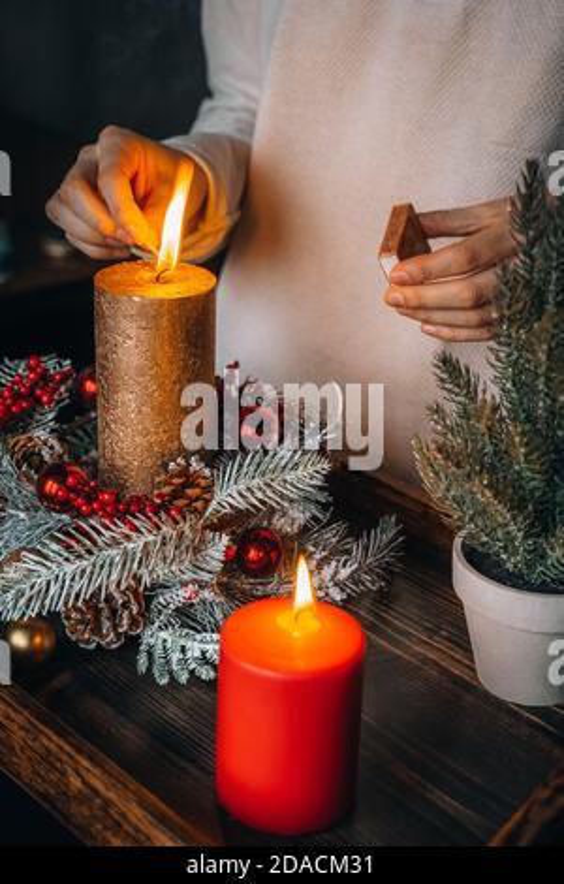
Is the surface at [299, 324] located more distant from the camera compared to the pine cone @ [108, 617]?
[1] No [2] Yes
2

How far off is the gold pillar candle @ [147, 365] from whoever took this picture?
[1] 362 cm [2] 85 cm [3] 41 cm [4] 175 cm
2

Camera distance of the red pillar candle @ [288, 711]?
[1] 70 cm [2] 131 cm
1

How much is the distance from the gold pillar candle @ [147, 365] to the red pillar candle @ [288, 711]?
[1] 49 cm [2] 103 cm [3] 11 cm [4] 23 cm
4

